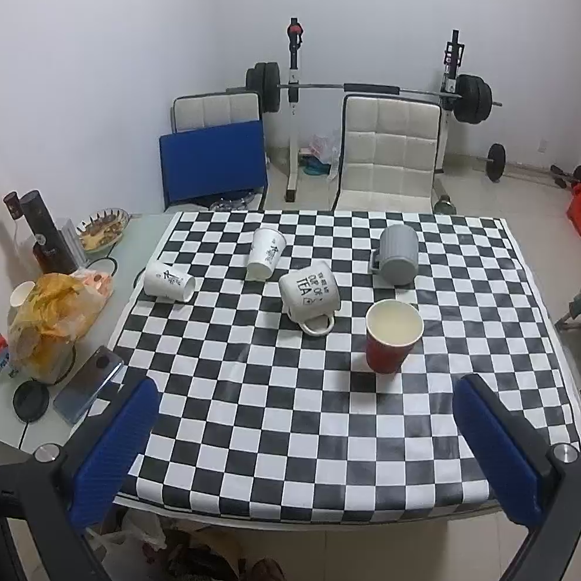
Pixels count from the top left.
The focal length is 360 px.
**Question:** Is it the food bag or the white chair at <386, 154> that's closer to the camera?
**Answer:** the food bag

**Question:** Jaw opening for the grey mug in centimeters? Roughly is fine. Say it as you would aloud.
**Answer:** nine centimetres

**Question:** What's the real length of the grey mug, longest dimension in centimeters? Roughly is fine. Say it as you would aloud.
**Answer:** thirteen centimetres

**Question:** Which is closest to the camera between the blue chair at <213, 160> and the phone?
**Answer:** the phone

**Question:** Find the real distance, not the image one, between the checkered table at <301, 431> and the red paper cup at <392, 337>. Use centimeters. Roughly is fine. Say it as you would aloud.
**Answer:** twenty centimetres

